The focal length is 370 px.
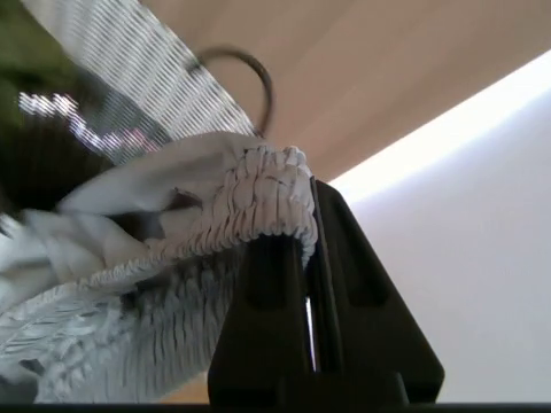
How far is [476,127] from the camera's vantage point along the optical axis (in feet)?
2.46

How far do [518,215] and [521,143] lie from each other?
5.24 inches

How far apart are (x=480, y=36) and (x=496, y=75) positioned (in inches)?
3.85

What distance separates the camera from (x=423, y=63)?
704 mm

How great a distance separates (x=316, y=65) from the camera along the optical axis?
0.74m

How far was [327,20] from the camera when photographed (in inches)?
26.21

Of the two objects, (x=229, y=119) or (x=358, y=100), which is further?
(x=358, y=100)

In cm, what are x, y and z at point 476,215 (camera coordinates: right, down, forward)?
(38.6, 1.7, 71.5)

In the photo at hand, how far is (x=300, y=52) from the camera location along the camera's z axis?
2.361 feet

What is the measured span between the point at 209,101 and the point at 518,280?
0.60 meters

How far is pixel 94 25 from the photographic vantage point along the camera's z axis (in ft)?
1.67

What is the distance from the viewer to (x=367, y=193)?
921 millimetres

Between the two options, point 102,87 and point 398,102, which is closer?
point 102,87

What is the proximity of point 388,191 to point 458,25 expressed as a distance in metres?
0.37

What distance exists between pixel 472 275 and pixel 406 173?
262mm

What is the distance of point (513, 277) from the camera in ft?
2.13

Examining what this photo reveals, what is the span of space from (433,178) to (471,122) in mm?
134

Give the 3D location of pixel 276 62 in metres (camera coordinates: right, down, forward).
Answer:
(0.001, -0.287, 0.743)

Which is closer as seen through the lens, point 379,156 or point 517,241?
point 517,241

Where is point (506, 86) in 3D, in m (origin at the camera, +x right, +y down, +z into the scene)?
(0.445, -0.231, 0.715)

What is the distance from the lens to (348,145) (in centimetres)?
90.6
